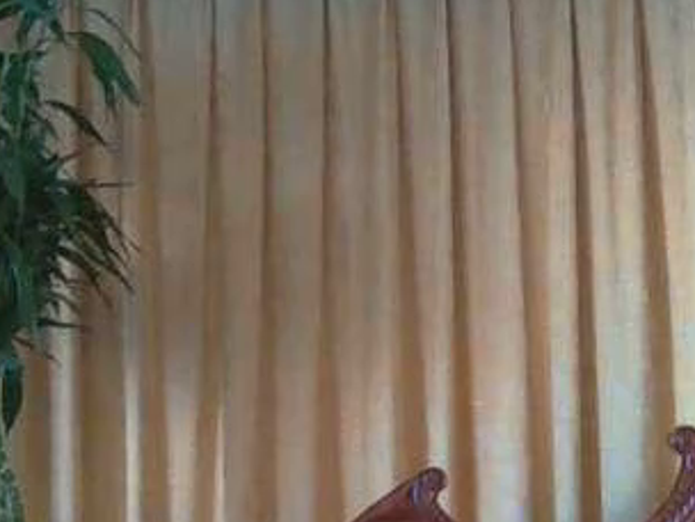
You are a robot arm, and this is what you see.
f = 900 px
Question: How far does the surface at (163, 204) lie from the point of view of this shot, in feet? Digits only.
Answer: 8.7

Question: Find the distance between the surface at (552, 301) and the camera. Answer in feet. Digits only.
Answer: 8.1

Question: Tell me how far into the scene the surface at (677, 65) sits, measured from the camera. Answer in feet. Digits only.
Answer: 8.4

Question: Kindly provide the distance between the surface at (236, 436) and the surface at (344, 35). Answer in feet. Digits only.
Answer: 3.9

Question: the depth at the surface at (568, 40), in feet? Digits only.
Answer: 8.6

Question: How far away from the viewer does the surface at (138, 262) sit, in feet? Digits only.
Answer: 8.6

